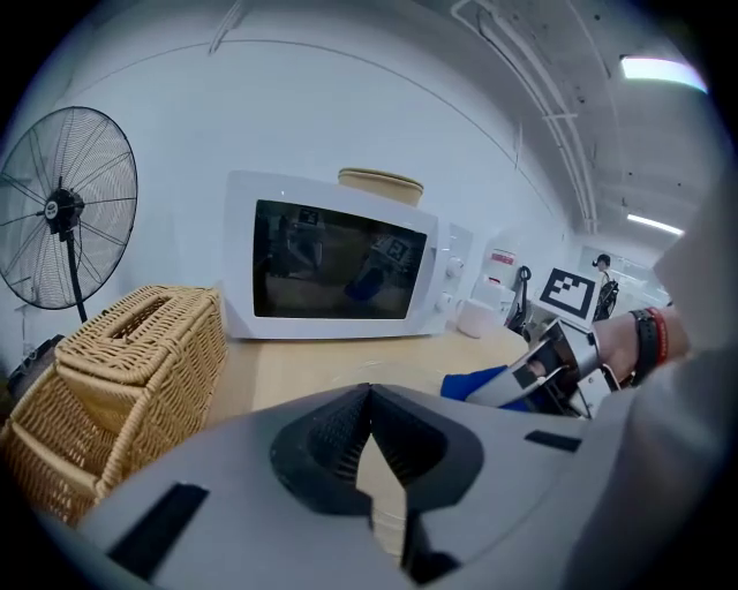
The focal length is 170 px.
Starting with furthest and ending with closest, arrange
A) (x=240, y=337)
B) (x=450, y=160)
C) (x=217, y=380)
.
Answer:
(x=450, y=160)
(x=240, y=337)
(x=217, y=380)

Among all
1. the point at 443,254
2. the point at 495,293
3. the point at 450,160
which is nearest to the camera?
the point at 443,254

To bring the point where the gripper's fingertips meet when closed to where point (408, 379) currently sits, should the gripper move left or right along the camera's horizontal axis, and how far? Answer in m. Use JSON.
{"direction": "right", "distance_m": 0.053}

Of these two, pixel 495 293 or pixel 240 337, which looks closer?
pixel 240 337

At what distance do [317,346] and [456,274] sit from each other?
30.0 cm

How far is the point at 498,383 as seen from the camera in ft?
0.44

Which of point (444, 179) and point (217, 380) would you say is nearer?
point (217, 380)

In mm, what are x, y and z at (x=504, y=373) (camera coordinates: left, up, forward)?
(-129, -74, 135)

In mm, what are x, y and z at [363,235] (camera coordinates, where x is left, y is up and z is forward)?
(9, 93, 255)

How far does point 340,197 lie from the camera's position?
0.723ft

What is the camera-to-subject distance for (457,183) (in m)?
1.11

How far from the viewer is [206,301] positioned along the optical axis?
0.16m

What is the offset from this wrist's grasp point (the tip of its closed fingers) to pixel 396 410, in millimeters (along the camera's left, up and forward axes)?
(-5, -3, -33)

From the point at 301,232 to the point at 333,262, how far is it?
6.4 cm

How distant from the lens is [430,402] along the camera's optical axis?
7.7 cm

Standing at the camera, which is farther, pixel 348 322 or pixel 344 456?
pixel 348 322

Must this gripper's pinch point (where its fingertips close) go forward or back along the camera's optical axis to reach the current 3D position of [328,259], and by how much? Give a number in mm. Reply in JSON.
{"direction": "forward", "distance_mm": 142}

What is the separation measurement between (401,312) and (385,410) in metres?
0.26

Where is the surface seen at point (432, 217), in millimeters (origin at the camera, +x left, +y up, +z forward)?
(-111, 140, 280)

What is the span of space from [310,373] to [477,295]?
1702 mm

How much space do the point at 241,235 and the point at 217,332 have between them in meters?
0.13

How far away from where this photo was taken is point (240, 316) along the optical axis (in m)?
0.23

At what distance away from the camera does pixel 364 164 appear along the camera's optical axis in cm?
85.4

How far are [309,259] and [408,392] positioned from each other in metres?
0.21

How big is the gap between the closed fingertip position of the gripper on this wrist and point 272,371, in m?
0.19

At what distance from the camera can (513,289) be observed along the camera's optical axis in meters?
1.86

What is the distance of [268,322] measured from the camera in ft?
0.81
